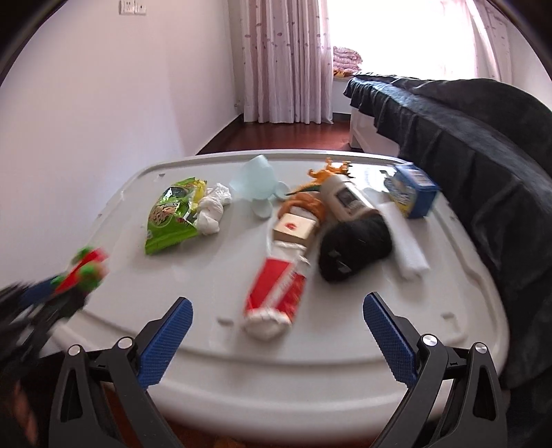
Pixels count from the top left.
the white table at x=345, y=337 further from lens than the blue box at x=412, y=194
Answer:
no
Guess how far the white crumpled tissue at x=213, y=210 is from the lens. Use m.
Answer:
Approximately 0.266 meters.
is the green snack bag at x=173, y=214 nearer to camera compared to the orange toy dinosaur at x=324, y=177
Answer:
yes
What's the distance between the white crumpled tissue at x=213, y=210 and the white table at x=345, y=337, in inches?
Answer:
I get 8.4 inches.
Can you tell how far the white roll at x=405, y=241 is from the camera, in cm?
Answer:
The white roll at x=405, y=241 sits about 20.9 centimeters away.
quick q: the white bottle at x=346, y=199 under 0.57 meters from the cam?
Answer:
yes
